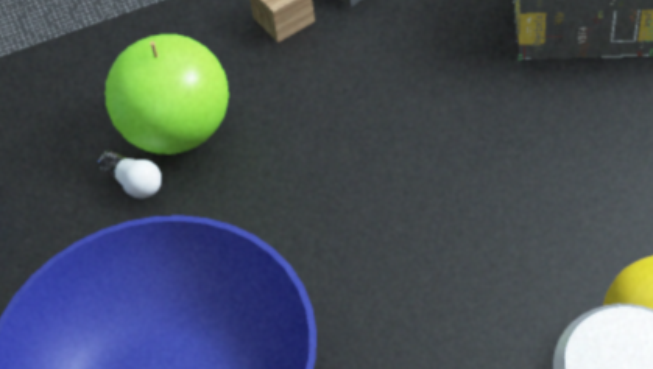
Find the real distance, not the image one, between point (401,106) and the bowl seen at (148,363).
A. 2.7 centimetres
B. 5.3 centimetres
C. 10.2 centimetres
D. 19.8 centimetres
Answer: D
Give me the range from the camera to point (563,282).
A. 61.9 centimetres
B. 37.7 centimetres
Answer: A
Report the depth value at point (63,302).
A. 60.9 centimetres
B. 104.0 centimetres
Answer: A
